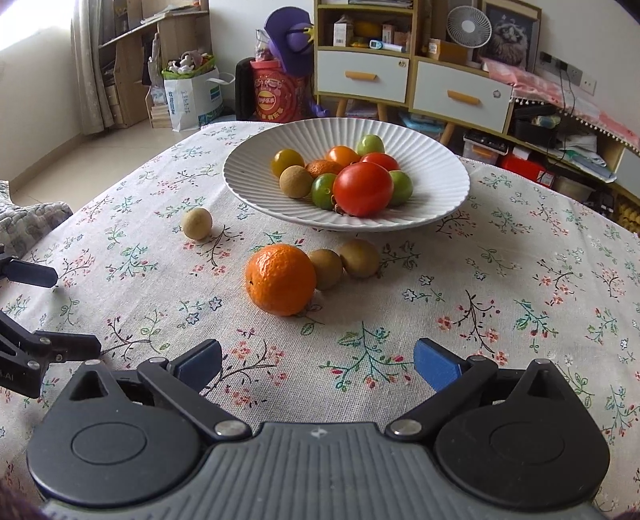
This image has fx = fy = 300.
Someone sees this photo directly on a screen. Which half, right or left, should they look at to find the part of the white ribbed plate @ (x=441, y=179)?
A: left
B: right
B
After exchanging the two side halves of this picture, would the left half contain the part of the white ribbed plate @ (x=441, y=179)?
A: no
B: yes
B
